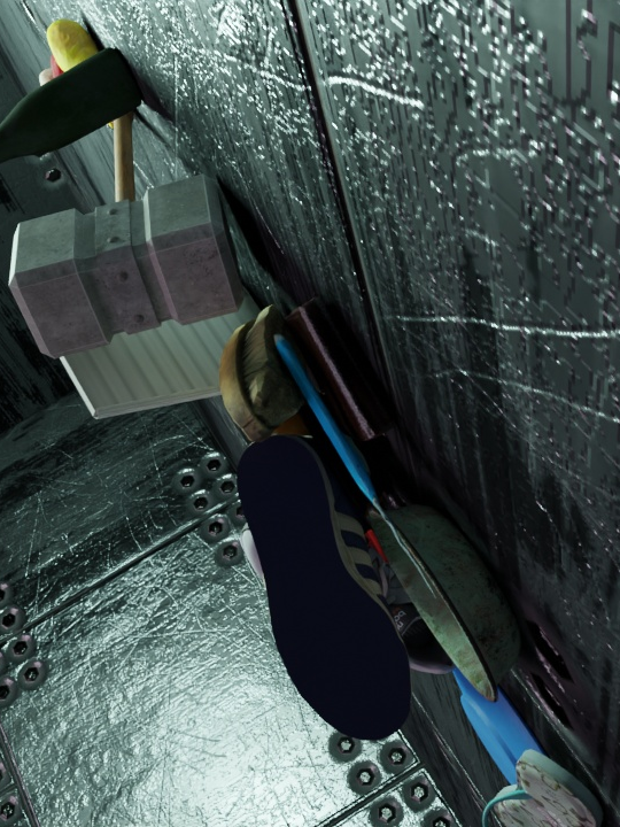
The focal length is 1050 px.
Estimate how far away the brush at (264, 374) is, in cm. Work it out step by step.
Edge pixels: (268, 305), (301, 435)
True size across the view ≈ 9.9 cm
Size in pixels = √((301 − 268)² + (435 − 305)²) = 134 px
Distance = focal length × true size / size in pixels = 1050 × 9.9 / 134 = 77.6 cm
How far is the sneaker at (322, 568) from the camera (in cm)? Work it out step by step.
Edge pixels: (280, 434), (369, 739)
True size across the view ≈ 24.5 cm
Size in pixels = √((369 − 280)² + (739 − 434)²) = 318 px
Distance = focal length × true size / size in pixels = 1050 × 24.5 / 318 = 80.9 cm
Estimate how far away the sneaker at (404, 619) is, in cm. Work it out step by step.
Edge pixels: (239, 539), (455, 668)
True size across the view ≈ 22.6 cm
Size in pixels = √((455 − 239)² + (668 − 539)²) = 252 px
Distance = focal length × true size / size in pixels = 1050 × 22.6 / 252 = 94.2 cm
